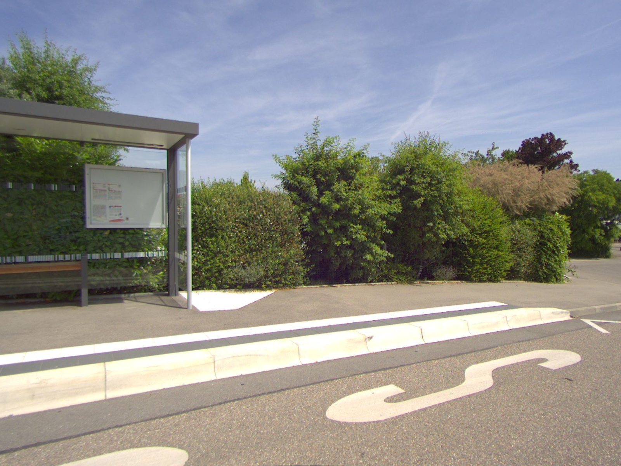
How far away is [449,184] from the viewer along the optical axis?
32.2 feet

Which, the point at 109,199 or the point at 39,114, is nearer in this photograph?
the point at 39,114

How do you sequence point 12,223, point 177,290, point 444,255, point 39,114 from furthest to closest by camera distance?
point 444,255, point 177,290, point 12,223, point 39,114

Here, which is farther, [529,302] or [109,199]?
[529,302]

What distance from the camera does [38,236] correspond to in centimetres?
582

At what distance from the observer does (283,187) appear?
29.5ft

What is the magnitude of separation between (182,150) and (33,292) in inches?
124

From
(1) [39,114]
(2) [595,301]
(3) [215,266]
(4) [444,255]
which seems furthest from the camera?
(4) [444,255]

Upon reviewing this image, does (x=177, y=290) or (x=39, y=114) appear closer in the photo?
(x=39, y=114)

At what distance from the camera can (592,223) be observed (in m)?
41.2

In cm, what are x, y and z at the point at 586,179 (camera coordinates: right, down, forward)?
(2782, -517, 3889)

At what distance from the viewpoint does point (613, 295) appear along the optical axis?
9.36 meters

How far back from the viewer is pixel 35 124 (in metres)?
5.86

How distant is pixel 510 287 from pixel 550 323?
3469 mm

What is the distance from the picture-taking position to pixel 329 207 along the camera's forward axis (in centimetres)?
829

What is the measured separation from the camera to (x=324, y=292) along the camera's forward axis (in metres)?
7.73

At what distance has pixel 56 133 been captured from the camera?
593 centimetres

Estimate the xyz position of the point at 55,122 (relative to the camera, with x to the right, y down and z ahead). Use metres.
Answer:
(-3.96, -1.65, 5.90)

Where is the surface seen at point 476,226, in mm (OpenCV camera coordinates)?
(4760, -161, 11009)

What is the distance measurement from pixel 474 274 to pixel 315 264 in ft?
16.4

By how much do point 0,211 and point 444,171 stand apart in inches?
356

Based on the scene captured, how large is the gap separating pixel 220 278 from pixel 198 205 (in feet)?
4.72

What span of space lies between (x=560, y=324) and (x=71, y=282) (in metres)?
8.12
